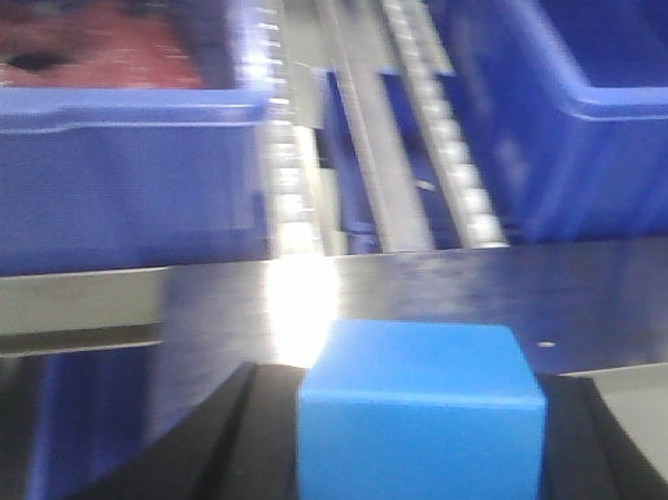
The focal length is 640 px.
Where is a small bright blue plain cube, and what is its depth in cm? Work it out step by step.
Pixel: (419, 448)
Edge pixels: (298, 461), (538, 468)
Size in the image = sqrt((538 - 298)^2 + (468 - 461)^2) = 240 px
Actual size: about 3.5 cm
Depth = focal length * actual size / size in the image = 640 * 3.5 / 240 = 9.3 cm
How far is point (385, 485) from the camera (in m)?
0.094
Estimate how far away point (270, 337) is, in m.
0.425
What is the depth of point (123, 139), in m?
0.375
